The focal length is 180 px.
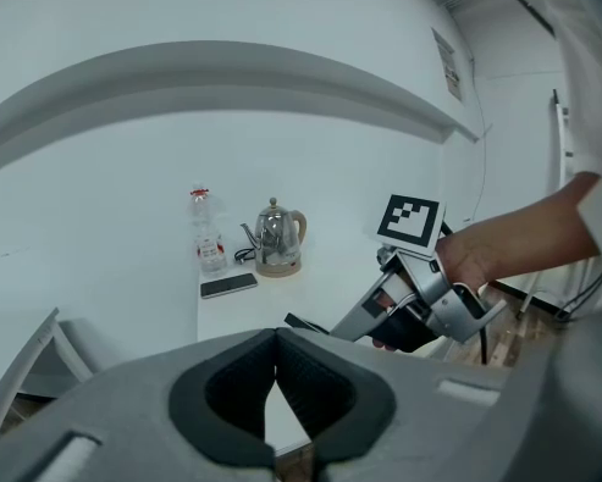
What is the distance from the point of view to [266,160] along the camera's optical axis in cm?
65.0

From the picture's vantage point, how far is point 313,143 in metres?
0.72

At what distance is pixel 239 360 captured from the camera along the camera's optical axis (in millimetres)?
69

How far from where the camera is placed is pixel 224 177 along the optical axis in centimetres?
59.6

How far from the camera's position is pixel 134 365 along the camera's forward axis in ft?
0.16

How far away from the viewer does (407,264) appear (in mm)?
163

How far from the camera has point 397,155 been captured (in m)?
0.96

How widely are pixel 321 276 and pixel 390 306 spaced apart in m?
0.41

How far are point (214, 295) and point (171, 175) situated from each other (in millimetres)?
428

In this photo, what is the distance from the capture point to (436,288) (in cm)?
14.9

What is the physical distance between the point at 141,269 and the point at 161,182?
33.2 cm

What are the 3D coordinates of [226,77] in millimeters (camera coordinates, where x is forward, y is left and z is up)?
(498, 246, 591)

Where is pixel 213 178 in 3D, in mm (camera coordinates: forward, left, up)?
(579, 302, 221)

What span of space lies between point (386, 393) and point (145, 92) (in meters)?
0.84

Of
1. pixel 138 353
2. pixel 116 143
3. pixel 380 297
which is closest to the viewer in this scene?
pixel 380 297

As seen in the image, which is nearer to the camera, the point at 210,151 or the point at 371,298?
the point at 371,298

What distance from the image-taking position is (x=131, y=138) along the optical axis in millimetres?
412

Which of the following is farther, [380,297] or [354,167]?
[354,167]

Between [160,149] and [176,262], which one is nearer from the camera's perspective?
[160,149]

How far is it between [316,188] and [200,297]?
60.8cm

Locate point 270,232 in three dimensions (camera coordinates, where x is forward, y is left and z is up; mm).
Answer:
(563, 94, 27)

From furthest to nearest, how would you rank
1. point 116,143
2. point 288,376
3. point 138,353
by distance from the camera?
point 138,353
point 116,143
point 288,376

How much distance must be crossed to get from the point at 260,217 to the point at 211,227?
0.17m
